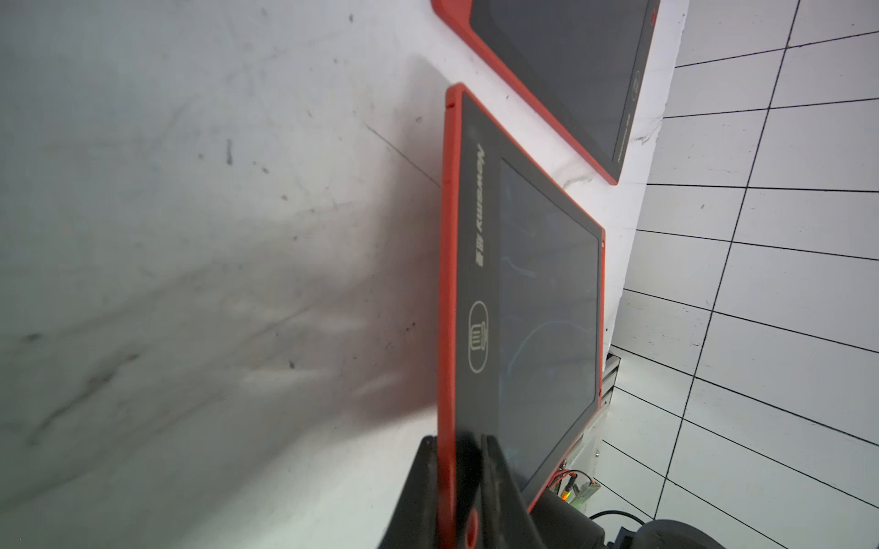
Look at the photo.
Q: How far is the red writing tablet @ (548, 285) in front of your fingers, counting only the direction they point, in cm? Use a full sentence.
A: The fingertips would draw level with the red writing tablet @ (548, 285) after a forward move of 6.7 cm.
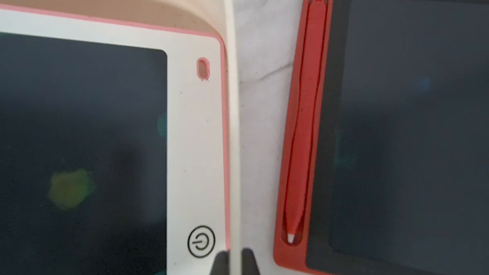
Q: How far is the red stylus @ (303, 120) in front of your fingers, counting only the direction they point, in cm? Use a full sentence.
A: The fingertips would draw level with the red stylus @ (303, 120) after a forward move of 5.8 cm.
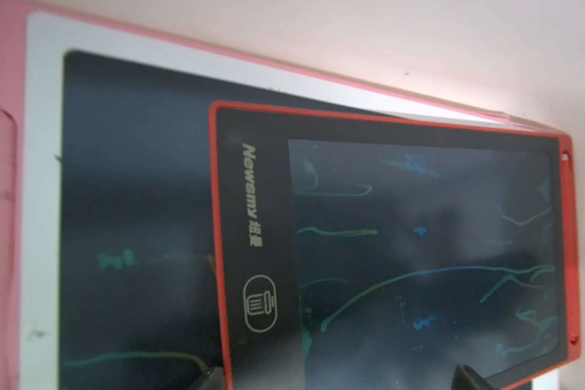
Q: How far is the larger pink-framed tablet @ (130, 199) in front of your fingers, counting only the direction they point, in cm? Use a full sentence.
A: The fingertips would draw level with the larger pink-framed tablet @ (130, 199) after a forward move of 2.1 cm.
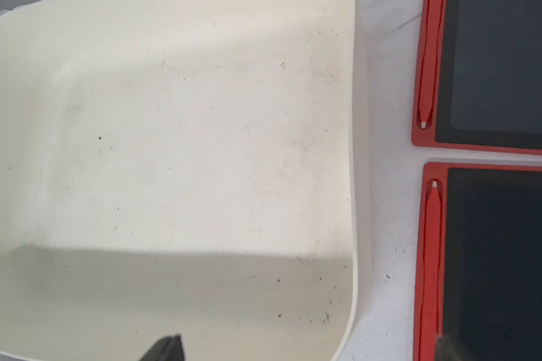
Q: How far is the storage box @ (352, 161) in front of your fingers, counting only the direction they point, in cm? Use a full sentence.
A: The fingertips would draw level with the storage box @ (352, 161) after a forward move of 9.6 cm.
